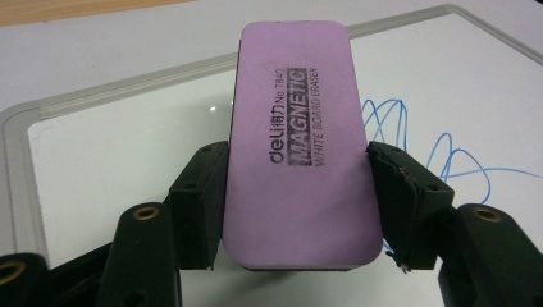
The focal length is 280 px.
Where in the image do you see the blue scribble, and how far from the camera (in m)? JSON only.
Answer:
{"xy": [442, 150], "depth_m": 0.188}

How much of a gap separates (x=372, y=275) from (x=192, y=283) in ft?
0.278

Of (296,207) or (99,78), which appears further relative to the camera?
(99,78)

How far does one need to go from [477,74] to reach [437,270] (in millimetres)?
202

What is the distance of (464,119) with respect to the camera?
21.1cm

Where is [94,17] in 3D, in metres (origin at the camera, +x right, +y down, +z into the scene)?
(-0.158, -0.122, 0.246)

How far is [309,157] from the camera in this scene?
0.290ft

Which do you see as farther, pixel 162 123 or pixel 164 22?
pixel 164 22

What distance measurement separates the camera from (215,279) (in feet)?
0.409

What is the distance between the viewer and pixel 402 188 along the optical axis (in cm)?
7.3

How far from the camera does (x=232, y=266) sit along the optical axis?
129 mm

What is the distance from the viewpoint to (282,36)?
0.115 m

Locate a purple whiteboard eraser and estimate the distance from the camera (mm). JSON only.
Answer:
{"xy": [299, 137], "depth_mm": 91}

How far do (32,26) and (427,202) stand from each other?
0.311 metres

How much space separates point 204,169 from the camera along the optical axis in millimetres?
78

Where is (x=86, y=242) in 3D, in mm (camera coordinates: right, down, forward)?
(-85, 41, 127)

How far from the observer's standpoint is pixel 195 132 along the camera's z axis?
0.172 meters

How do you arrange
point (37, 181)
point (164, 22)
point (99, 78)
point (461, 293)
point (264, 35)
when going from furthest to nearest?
point (164, 22), point (99, 78), point (37, 181), point (264, 35), point (461, 293)

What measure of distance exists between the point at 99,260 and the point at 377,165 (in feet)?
0.258
